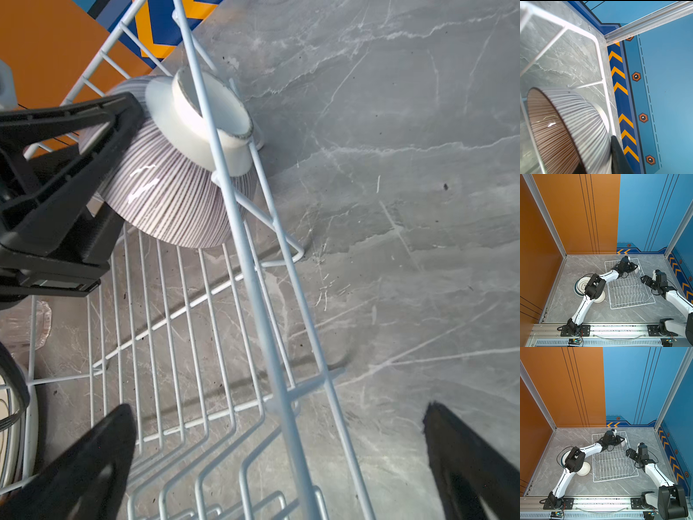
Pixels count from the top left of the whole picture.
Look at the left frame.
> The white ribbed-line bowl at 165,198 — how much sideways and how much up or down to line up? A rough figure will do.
left 58 mm, up 42 mm
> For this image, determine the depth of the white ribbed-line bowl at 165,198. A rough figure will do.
154 mm
